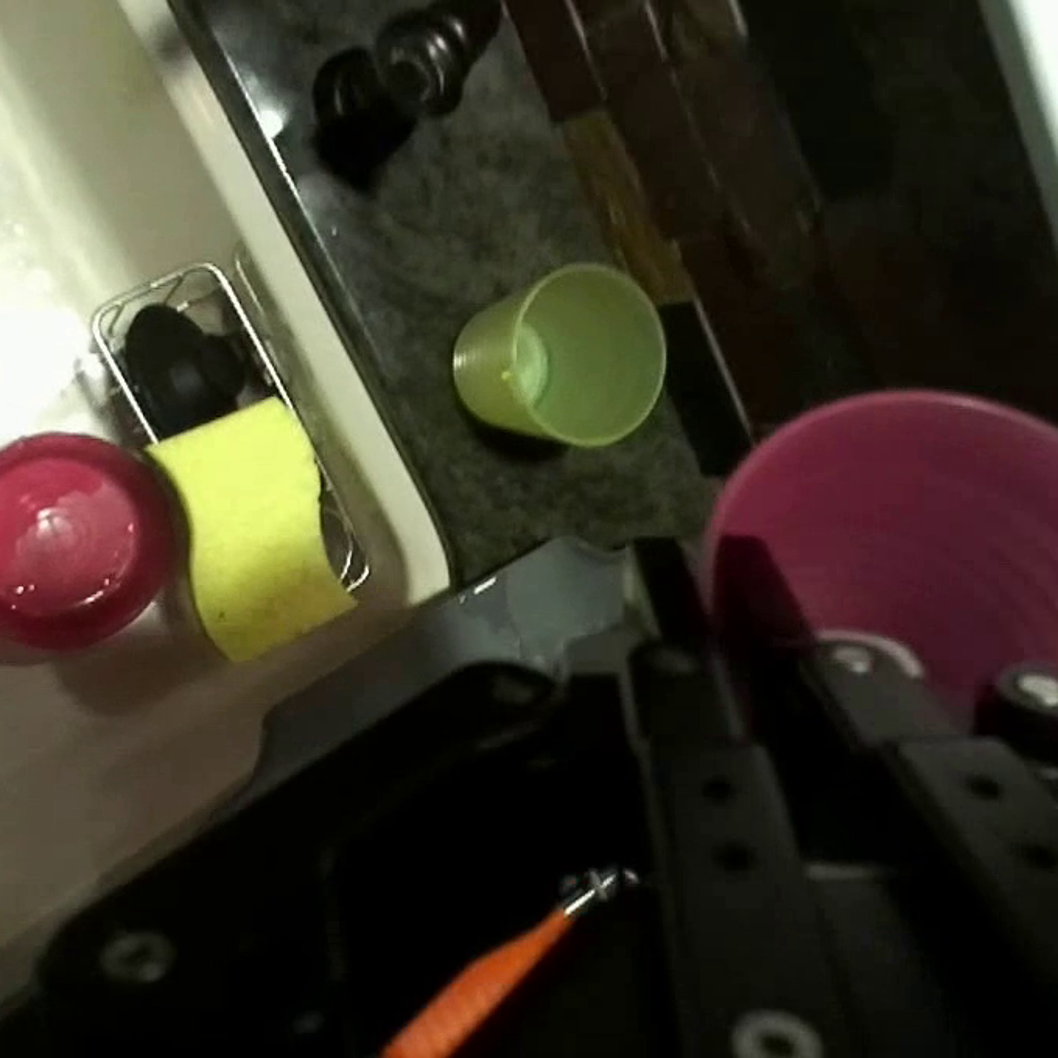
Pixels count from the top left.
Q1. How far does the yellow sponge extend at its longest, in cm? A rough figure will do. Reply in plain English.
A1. Based on the photo, the length of the yellow sponge is estimated at 11 cm.

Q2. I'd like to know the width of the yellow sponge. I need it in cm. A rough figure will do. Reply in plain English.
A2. Measured across, the yellow sponge comes to 7 cm.

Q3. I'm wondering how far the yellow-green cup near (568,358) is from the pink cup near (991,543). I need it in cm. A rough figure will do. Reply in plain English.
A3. The segment joining the pink cup near (991,543) and the yellow-green cup near (568,358) has a length of 35 cm.

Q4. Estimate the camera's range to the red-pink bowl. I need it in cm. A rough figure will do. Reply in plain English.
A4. The distance between the lens and the red-pink bowl is 66 cm.

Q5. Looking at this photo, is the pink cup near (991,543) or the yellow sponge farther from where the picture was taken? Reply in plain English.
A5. Of the two, the pink cup near (991,543) and the yellow sponge, the farther is the yellow sponge.

